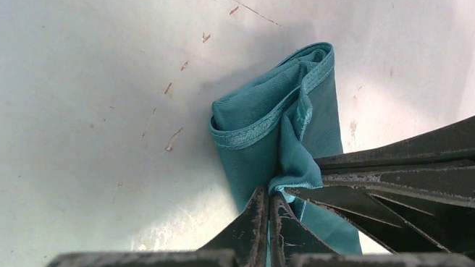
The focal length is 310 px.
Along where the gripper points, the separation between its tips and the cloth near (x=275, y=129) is 0.9 inches.
